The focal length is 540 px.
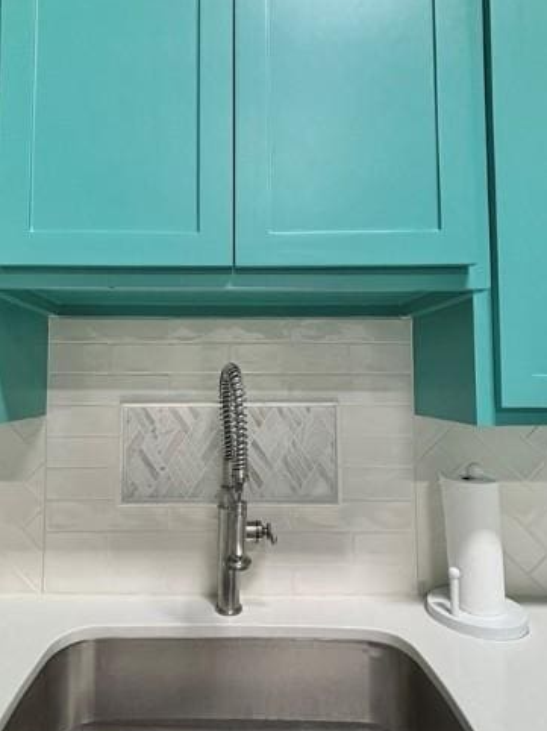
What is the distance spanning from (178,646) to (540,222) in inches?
39.6

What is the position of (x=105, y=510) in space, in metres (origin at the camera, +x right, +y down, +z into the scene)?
(-0.37, 0.32, 1.15)

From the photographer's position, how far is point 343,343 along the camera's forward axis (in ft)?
4.00

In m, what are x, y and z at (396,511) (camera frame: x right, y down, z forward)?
(0.26, 0.32, 1.21)

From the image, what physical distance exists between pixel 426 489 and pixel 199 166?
82cm

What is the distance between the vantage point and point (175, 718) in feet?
3.38

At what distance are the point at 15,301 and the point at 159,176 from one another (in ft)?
1.19

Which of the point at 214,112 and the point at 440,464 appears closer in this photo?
the point at 214,112

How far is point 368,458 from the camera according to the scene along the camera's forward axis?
1217 millimetres

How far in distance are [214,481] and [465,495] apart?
0.50 metres

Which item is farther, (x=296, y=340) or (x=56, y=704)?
(x=296, y=340)

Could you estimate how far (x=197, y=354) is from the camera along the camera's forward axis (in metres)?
1.19

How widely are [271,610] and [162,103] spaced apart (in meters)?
0.97

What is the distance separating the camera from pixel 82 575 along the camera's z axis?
1.14m

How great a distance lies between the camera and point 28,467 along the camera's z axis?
3.76ft

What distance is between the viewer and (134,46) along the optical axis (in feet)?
2.81

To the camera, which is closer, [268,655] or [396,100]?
[396,100]

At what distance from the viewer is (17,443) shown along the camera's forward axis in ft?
3.74

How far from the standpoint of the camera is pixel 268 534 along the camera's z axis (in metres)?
1.06

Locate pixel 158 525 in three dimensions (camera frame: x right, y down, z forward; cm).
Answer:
(-25, 35, 116)

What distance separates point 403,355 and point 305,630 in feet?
1.97
